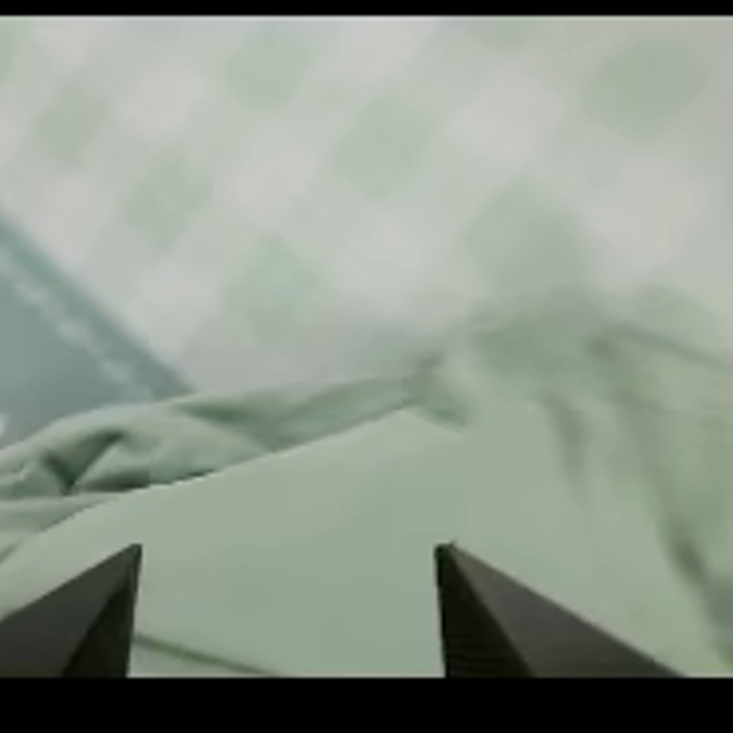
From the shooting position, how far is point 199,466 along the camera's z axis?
0.401 meters

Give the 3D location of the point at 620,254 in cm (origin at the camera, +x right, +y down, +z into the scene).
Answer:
(10.3, -4.6, 38.3)

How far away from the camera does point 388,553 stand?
0.375m

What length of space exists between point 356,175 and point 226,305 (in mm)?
86

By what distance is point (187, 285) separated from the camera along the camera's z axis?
434 millimetres

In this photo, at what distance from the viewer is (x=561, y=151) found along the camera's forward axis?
1.298 ft

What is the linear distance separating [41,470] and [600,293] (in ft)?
0.863

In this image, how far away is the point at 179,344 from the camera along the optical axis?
0.430 meters

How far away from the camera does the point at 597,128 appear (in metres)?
0.392

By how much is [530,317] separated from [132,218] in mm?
203

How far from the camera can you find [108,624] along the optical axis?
0.163 m

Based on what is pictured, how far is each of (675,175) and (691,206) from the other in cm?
1.5

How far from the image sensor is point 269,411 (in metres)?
0.411

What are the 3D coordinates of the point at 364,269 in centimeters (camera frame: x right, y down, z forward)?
(-0.1, -4.4, 41.2)

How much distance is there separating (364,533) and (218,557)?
6.2 cm

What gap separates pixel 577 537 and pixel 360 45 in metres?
0.243

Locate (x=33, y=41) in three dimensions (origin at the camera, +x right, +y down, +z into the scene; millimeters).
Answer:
(-180, -177, 482)

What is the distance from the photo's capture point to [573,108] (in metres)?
0.396
